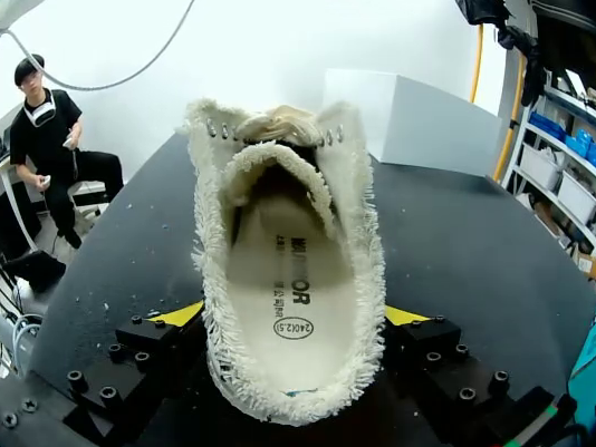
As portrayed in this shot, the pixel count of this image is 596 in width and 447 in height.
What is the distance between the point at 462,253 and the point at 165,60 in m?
1.62

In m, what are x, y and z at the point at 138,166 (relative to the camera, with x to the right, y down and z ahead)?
(-1.151, -0.417, 1.398)

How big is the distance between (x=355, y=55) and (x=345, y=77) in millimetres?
1043

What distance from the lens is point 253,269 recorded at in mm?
123

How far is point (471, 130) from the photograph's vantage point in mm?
321

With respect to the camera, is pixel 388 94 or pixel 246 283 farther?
pixel 388 94

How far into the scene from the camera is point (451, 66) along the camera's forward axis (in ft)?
3.76

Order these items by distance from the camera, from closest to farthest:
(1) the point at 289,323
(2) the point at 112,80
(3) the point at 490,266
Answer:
(1) the point at 289,323 < (3) the point at 490,266 < (2) the point at 112,80

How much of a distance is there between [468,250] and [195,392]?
0.25 meters

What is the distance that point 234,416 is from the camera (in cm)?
7.6

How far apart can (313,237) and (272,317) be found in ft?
0.20

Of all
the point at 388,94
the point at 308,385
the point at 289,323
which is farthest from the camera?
the point at 388,94

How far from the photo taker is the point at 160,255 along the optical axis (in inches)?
5.87

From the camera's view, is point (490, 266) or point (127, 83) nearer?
point (490, 266)

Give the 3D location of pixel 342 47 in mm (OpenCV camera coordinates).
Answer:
(275, -1063, 1116)

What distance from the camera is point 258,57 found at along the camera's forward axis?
111.5 centimetres

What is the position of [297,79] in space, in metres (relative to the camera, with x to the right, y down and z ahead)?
(0.002, -0.865, 1.232)

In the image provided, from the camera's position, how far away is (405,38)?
1051 mm

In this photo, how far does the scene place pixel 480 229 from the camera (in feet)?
0.73

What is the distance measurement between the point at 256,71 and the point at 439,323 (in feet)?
4.83

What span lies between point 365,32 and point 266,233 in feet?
5.07

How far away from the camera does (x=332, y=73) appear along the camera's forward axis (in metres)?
0.51

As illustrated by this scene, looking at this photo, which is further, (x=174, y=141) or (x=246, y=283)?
(x=174, y=141)
